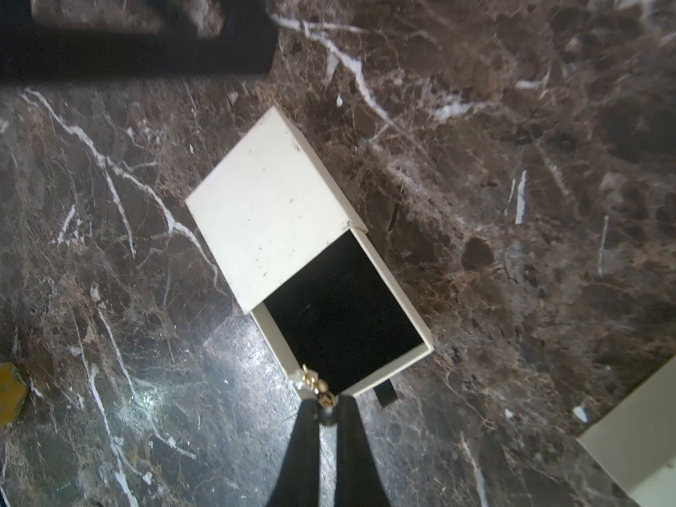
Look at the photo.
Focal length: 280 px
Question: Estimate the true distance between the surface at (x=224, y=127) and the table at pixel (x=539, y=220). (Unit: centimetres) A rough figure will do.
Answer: 21 centimeters

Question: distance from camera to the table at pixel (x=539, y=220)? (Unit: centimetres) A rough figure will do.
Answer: 15 centimeters

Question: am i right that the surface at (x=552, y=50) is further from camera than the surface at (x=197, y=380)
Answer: no

